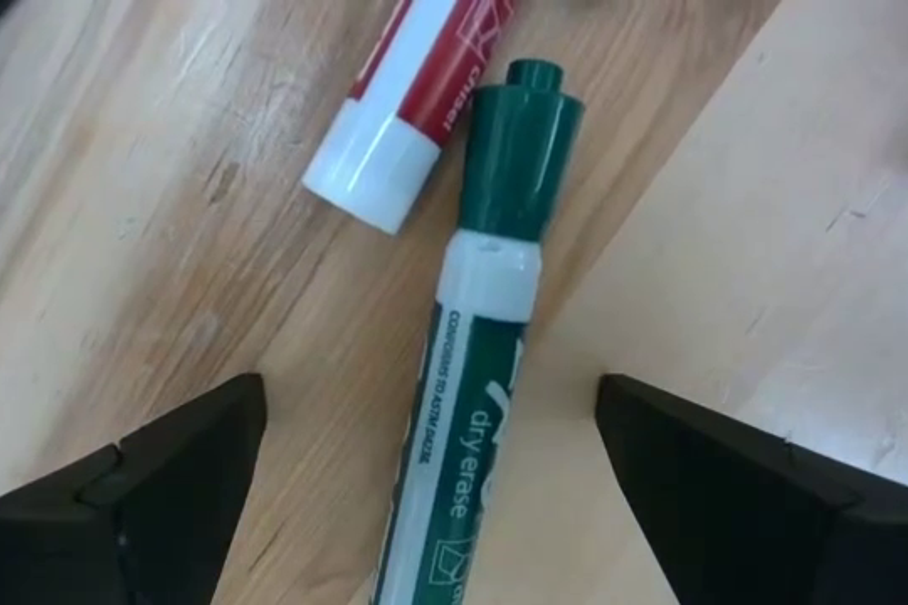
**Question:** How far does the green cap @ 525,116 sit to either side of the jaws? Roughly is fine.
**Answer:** Right: 1cm.

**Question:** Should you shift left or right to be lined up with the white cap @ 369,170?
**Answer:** Left.

